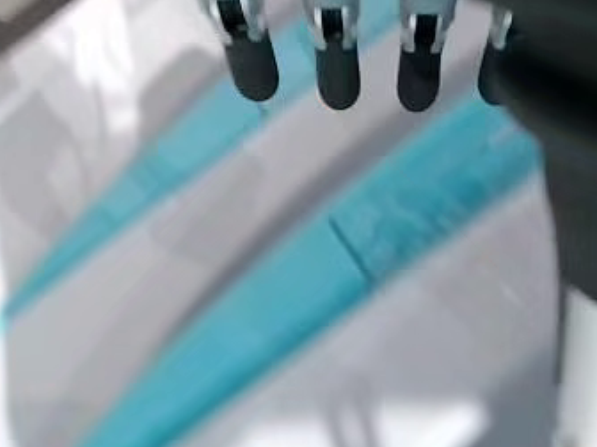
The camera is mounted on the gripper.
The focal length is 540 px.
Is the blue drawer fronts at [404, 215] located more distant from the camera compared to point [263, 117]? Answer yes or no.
No
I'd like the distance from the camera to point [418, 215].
21.2 cm
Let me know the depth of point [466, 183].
20.8 cm
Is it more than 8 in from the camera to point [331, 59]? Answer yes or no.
No
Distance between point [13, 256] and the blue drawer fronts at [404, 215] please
26.6 cm
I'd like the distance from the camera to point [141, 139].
36.7 cm
